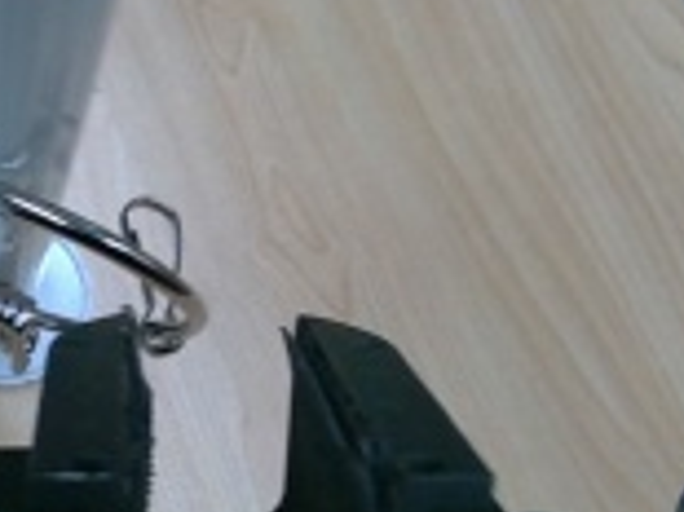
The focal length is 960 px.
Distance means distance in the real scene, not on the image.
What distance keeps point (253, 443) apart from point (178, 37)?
14.9 centimetres

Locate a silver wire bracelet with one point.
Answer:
(147, 222)

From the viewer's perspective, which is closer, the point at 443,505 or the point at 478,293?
the point at 443,505

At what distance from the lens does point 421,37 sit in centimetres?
38.5

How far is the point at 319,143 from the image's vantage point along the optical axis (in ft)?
1.190

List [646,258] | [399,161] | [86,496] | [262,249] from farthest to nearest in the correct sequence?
1. [646,258]
2. [399,161]
3. [262,249]
4. [86,496]

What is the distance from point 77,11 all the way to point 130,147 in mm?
260

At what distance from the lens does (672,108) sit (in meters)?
0.415

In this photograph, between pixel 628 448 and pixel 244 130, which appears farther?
pixel 628 448

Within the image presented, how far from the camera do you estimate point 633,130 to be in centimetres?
40.7

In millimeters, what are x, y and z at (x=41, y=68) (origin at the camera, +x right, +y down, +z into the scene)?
(-29, -19, 92)

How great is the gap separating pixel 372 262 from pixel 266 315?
4.5 cm

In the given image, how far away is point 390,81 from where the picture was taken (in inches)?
14.84

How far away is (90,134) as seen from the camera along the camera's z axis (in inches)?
13.16

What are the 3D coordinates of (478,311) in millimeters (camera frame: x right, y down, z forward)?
(48, 21, 371)

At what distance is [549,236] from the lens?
0.387 metres

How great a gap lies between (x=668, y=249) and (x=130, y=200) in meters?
0.208

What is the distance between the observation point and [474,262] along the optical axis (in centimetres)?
37.4
